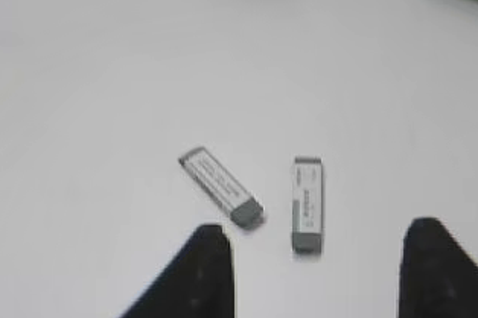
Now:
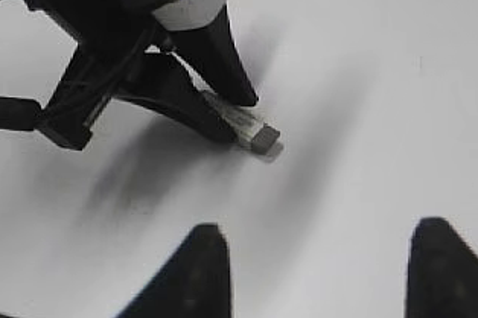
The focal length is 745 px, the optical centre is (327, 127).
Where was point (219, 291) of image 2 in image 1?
on the gripper
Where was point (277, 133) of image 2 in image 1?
[260, 207]
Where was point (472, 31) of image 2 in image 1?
[466, 113]
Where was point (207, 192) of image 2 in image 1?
hidden
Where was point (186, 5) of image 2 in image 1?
moved
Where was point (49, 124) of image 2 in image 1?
moved
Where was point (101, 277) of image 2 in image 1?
out of view
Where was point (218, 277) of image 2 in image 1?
on the gripper
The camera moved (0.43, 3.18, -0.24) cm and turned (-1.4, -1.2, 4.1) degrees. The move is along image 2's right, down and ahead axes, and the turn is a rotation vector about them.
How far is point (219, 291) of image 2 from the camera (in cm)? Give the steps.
In image 1: it moves with the camera, so can't triangulate
Depth by eye: about 10.6 cm
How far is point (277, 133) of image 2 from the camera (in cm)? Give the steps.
In image 1: (260, 207)
Lens distortion: small
Without the rotation = (260, 207) rotated by (1.4, 1.2, -4.1) degrees = (281, 193)
Shift in y = 193 - 133 = 60 px
Pixels from centre = 193 - 127 = 66 px
Depth = (focal length * move down - pixels from centre * move ahead) / shift = (745 * 3.18 - 66 * (-0.24)) / 60 = (2369.1 - (-15.84)) / 60 = 2384.94 / 60 = 39.7 cm
